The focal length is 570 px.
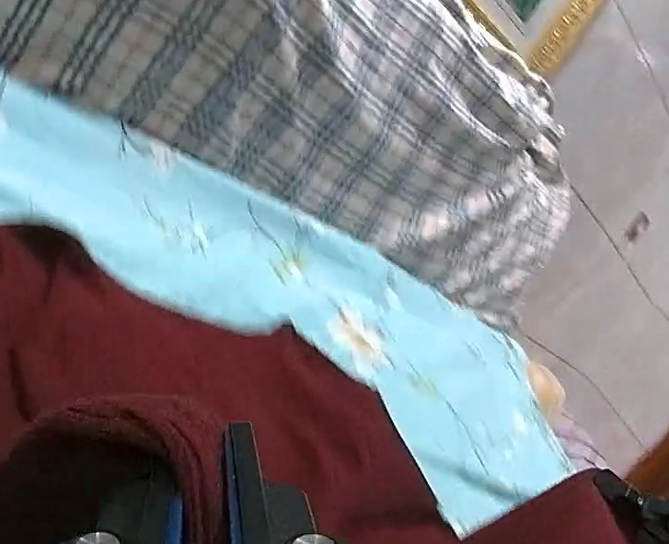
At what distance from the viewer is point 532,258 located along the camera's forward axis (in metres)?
1.18

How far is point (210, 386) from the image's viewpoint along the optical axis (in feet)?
1.37

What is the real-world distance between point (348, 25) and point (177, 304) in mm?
417

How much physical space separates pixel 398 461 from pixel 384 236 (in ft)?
1.45

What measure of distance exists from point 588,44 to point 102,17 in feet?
3.54

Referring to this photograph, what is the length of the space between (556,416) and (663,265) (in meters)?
0.64

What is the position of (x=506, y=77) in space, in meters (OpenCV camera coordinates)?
(0.317, -0.337, 0.940)

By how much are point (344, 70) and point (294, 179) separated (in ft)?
0.52

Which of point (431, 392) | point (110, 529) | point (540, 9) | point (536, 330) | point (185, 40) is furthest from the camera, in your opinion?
point (536, 330)

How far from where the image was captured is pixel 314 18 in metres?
0.62

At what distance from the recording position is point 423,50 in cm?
77.5

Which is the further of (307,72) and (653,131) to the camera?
(653,131)

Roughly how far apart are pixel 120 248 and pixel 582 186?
129.7cm

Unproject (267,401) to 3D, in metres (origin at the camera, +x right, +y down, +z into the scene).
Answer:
(-0.053, 0.107, 0.459)

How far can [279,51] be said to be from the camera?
2.013 feet

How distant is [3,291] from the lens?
0.34m

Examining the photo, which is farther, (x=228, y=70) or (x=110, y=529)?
(x=228, y=70)

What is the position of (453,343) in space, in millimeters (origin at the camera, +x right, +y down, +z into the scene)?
(202, 117, 938)

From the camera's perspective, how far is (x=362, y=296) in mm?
795

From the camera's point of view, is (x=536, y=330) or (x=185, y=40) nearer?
(x=185, y=40)

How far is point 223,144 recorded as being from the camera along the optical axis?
65.1cm

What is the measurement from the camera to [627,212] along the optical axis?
5.174 ft

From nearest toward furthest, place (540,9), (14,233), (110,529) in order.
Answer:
(110,529) < (14,233) < (540,9)
